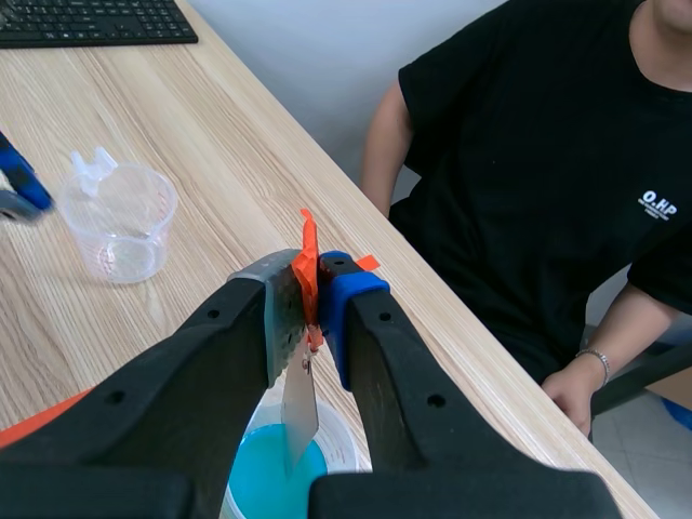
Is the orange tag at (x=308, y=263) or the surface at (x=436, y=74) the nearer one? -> The orange tag at (x=308, y=263) sits closer.
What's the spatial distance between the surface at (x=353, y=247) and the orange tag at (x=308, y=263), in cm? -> Estimated: 41.5 cm.
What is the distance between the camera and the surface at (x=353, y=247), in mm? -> Looks like 534 mm.
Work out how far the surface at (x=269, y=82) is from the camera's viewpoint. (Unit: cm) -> 89.0 cm.
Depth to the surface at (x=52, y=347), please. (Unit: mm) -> Approximately 358 mm.
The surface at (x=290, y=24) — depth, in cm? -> It's about 80.2 cm away.
